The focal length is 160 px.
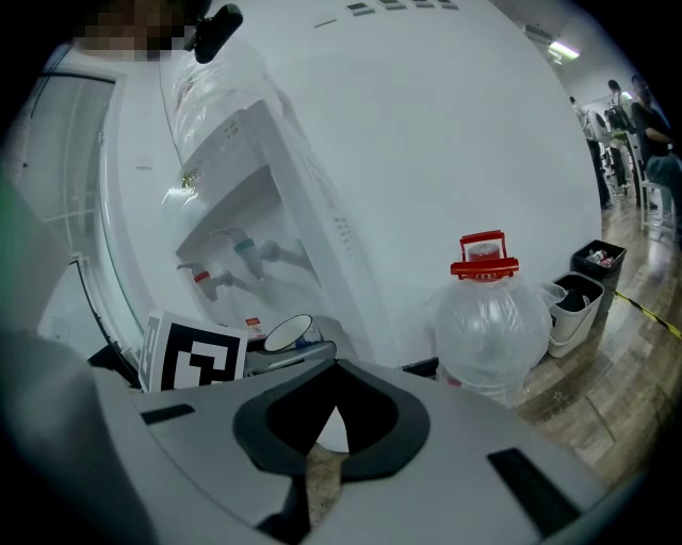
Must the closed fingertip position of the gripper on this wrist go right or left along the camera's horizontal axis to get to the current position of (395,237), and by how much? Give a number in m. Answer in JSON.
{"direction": "right", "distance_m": 0.145}

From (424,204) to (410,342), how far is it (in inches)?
15.46

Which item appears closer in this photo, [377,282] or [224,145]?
[224,145]

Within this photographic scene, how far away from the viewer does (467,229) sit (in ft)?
1.13

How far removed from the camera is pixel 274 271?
0.730ft

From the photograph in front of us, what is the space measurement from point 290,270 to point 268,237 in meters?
0.06

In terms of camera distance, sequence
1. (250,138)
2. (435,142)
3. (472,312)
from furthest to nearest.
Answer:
(435,142), (472,312), (250,138)

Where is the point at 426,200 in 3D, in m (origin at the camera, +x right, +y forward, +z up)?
(0.211, 0.348, 0.185)

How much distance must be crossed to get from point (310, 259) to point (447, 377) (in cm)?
42.4

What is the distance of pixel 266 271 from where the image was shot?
225 mm

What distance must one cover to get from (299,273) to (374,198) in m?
0.28

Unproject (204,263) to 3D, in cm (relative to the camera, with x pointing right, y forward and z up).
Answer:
(-24.6, 23.8, 2.2)

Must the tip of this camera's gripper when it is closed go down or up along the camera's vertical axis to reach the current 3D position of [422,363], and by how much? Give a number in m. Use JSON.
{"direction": "down", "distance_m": 0.225}

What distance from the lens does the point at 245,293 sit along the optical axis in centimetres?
24.5

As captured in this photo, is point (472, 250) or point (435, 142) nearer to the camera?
point (472, 250)

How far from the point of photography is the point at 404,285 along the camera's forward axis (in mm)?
417

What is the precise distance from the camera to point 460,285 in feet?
0.92

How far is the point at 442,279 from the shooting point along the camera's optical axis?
0.39 meters

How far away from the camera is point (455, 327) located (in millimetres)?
268

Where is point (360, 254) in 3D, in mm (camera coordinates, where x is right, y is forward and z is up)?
(47, 377, 49)

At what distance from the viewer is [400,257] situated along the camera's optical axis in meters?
0.40

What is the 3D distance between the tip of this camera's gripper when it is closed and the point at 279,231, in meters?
0.16

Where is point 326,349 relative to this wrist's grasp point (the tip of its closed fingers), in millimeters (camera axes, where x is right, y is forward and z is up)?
(-10, 73, -34)

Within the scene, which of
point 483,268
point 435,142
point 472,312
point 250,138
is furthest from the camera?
point 435,142

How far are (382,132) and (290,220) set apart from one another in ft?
1.17

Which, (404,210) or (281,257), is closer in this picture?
(281,257)

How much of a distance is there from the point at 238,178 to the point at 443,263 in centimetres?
45.7
